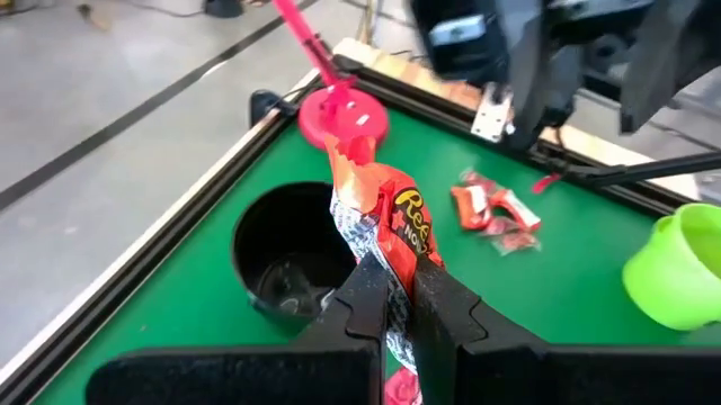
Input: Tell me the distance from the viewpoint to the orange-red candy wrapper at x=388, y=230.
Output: 10 centimetres.
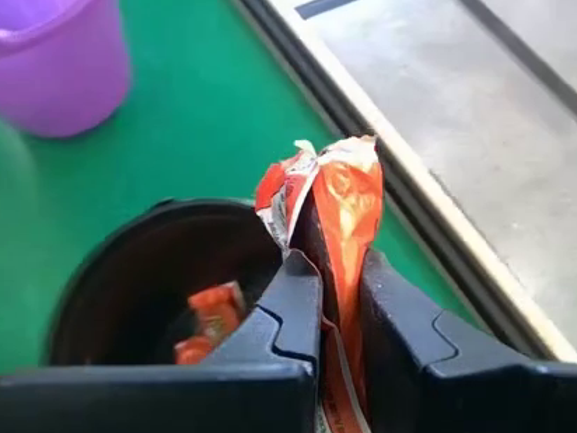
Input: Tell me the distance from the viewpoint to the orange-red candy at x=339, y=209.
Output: 10 centimetres.
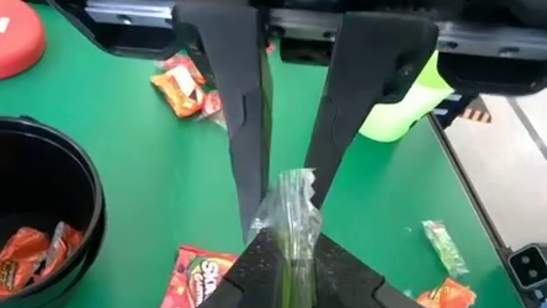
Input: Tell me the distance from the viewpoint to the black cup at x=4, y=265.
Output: 31 centimetres.
